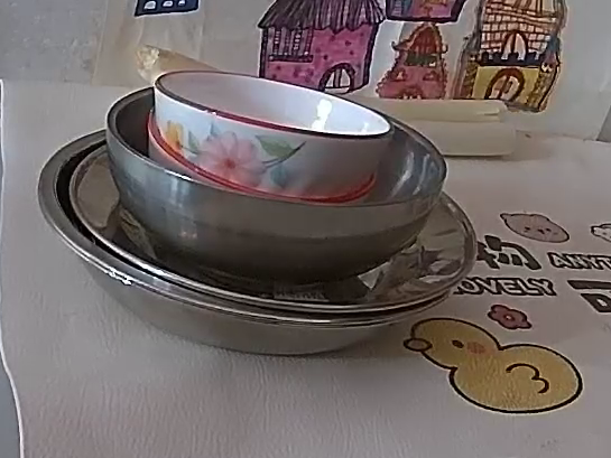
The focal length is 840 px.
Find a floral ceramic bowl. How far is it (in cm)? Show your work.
Position in the image: (271, 147)
Edge pixels: (152, 114), (379, 160)
Size in the image = √((379 - 152)² + (160 - 114)²) = 232 px
Actual size ≈ 7.9 cm
Distance = focal length · actual size / size in the image = 840 · 7.9 / 232 = 28.6 cm
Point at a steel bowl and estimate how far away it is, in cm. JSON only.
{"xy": [266, 214], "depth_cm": 27.0}
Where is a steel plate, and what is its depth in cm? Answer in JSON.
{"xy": [255, 320], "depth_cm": 25.5}
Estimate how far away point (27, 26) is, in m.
0.464
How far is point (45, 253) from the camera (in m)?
0.322
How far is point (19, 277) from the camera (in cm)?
30.5
